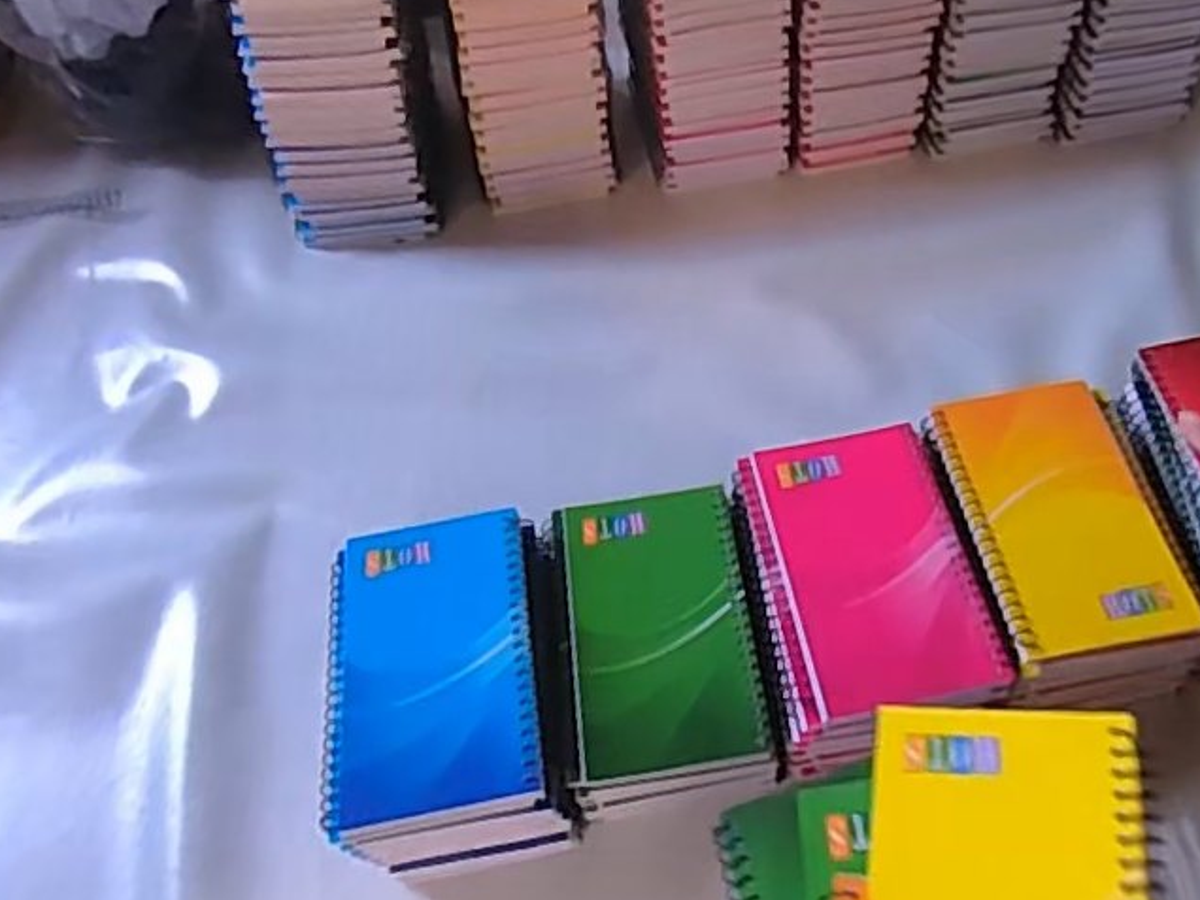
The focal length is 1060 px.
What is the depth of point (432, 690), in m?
0.452
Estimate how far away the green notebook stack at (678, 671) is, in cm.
50.3
